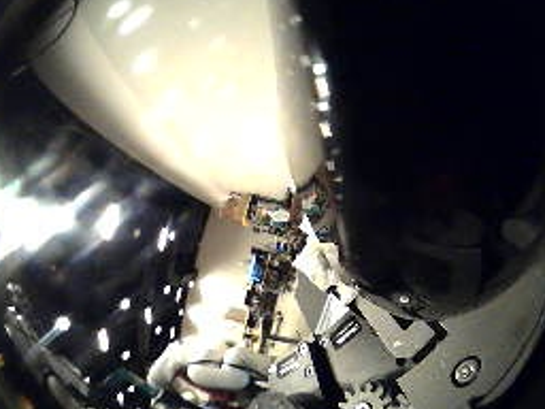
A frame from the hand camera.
Input: Please tell me the depth of point (143, 184) as seen from the camera.
(A) 6.48 meters
(B) 1.55 meters
(C) 3.17 meters
Output: (C) 3.17 meters
Input: I want the depth gap: how far behind point (190, 90) is point (213, 295)?
(A) 4.39 meters
(B) 2.90 meters
Output: (A) 4.39 meters
Input: Depth estimate for point (167, 116), please.
(A) 3.35 meters
(B) 1.12 meters
(C) 1.94 meters
Output: (B) 1.12 meters
Input: Depth of point (237, 252) minus depth of point (237, 201)?
(A) 2.95 meters
(B) 5.20 meters
(C) 1.67 meters
Output: (A) 2.95 meters
Input: how far away is point (250, 248) from the camera in this shot
(A) 10.73 meters
(B) 5.63 meters
Output: (B) 5.63 meters
